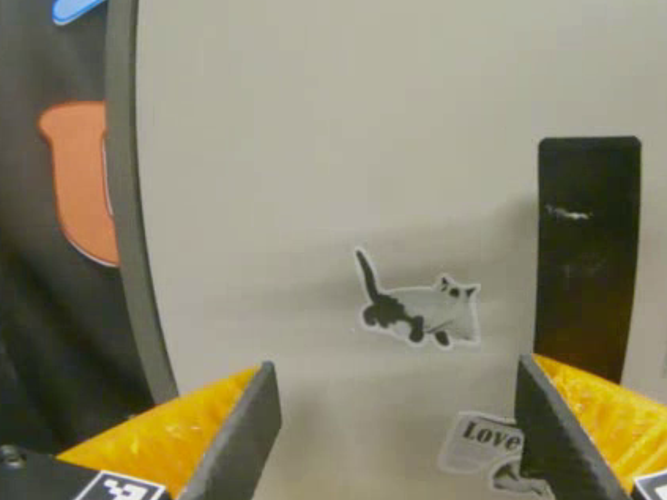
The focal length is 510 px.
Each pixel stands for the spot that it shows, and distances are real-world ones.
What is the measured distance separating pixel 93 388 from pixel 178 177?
857 mm

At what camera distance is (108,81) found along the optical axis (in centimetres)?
24.8

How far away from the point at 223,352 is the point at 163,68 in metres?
0.172

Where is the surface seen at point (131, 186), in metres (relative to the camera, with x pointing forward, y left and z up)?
(0.258, 0.110, 0.034)

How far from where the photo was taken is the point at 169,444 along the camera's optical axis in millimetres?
106

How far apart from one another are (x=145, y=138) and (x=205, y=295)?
98 millimetres

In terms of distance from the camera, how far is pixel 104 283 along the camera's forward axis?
33.65 inches

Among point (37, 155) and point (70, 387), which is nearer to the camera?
point (37, 155)

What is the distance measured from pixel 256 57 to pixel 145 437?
0.618 feet

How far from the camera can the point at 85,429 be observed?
913 mm

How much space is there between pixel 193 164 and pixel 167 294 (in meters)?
0.083

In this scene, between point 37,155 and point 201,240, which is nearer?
point 201,240

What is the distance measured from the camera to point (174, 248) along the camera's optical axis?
25.9cm

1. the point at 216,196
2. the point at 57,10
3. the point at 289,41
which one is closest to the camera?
the point at 289,41

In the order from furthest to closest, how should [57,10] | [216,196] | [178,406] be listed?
[57,10] > [216,196] > [178,406]

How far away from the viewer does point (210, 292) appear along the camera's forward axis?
0.260 m

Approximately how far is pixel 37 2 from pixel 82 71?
0.186m

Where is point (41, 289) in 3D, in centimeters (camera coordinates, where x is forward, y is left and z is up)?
(82.6, 53.9, -11.1)

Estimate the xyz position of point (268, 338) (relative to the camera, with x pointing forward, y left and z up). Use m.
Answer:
(0.259, 0.034, -0.053)

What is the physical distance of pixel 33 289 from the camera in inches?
32.30

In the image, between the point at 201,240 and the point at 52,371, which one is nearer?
the point at 201,240

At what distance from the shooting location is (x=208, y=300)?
26.2 centimetres

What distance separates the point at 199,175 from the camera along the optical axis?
0.243 m
